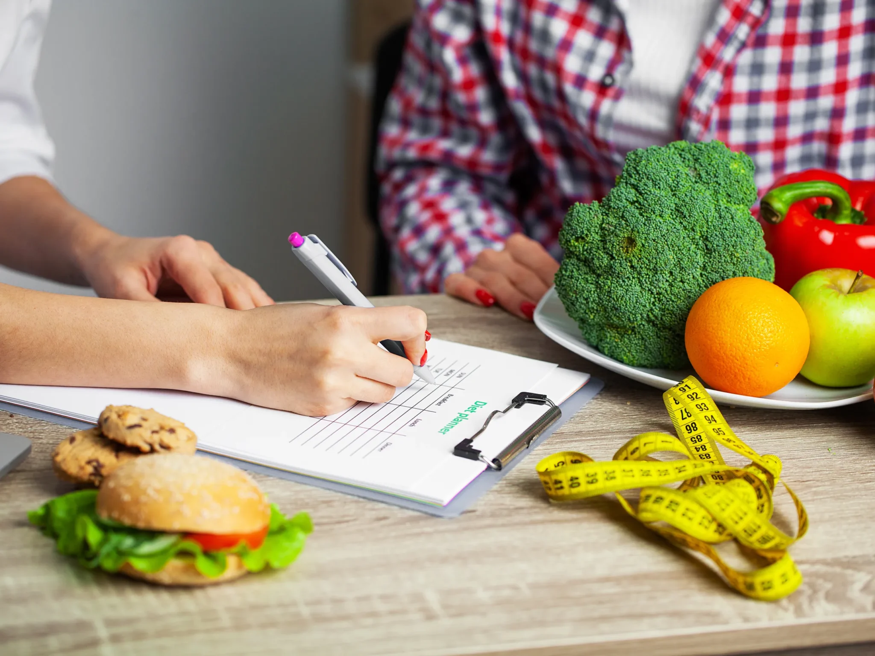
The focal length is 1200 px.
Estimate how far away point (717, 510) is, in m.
0.674
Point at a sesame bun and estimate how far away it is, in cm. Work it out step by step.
Pixel: (183, 497)
Edges: (101, 488), (268, 505)
Span in pixels = sqrt((268 - 101)^2 + (505 - 488)^2) = 168 px
Actual span: about 8.9 cm
Distance from the camera = focal length * actual span / span in pixels = 1200 * 8.9 / 168 = 63.6 cm
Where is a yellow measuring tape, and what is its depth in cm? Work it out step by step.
Pixel: (697, 494)
Edges: (553, 455), (800, 575)
Span in pixels = sqrt((800 - 553)^2 + (575 - 455)^2) = 275 px
Actual span: about 16.0 cm
Distance from the camera = focal length * actual span / span in pixels = 1200 * 16.0 / 275 = 69.8 cm
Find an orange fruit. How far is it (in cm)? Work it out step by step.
Pixel: (746, 337)
Edges: (687, 322), (808, 352)
Span in pixels = sqrt((808 - 687)^2 + (352 - 322)^2) = 125 px
Actual span: about 8.3 cm
Distance from the camera = focal length * actual span / span in pixels = 1200 * 8.3 / 125 = 79.7 cm
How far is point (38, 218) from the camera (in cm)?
106.7
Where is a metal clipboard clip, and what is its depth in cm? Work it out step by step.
Pixel: (520, 440)
Edges: (469, 459), (555, 403)
Span in pixels = sqrt((555 - 469)^2 + (459 - 403)^2) = 103 px
Actual span: about 6.5 cm
Distance from the camera = focal length * actual span / span in pixels = 1200 * 6.5 / 103 = 75.7 cm
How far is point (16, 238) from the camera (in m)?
1.088
